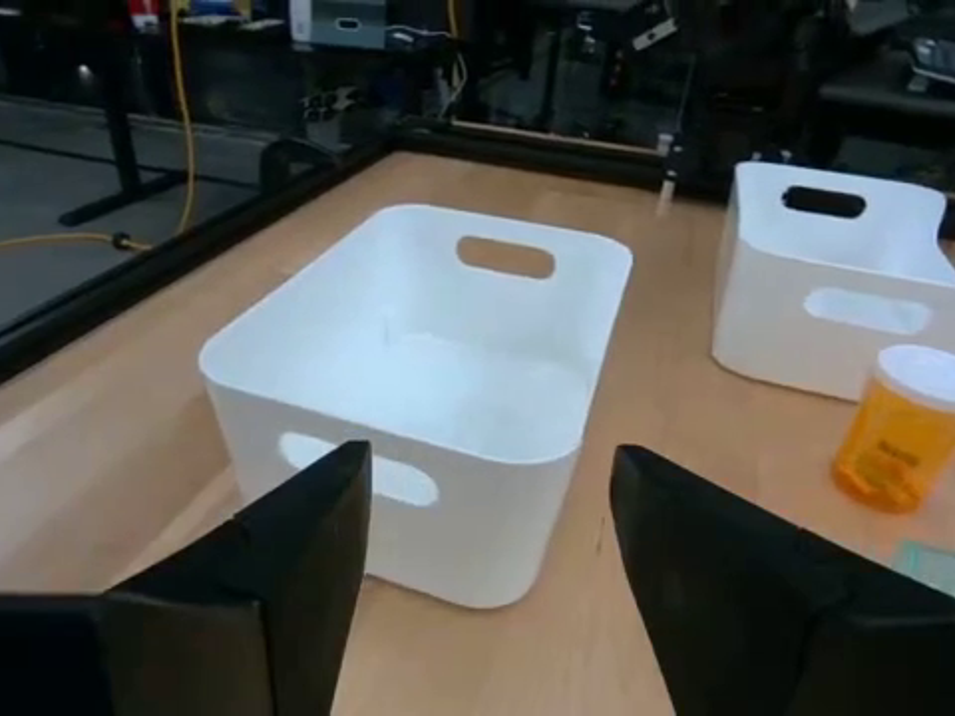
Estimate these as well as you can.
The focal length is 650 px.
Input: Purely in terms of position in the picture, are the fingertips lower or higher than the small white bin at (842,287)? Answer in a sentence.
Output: The fingertips are lower in the picture.
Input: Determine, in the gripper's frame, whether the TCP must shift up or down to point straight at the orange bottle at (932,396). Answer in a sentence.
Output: In the gripper's frame, the vertical direction toward the orange bottle at (932,396) is down.
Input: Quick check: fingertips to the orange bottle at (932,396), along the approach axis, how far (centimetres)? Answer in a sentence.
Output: The gripper's remaining advance to be level with the orange bottle at (932,396) is 14.7 cm.
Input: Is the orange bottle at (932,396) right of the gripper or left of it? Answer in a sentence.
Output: From the hand's current position, the orange bottle at (932,396) is to the right.
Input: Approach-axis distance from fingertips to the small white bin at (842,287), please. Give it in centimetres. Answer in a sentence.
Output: The axial distance from the jaws to the small white bin at (842,287) is 23.3 cm.
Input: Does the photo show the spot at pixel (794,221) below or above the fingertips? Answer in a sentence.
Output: The spot at pixel (794,221) appears above the fingertips in the photo.
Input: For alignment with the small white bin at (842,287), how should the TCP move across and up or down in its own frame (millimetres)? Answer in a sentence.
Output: To line the gripper up with the small white bin at (842,287) in its own frame, it should move 202 mm to the right and 21 mm down.
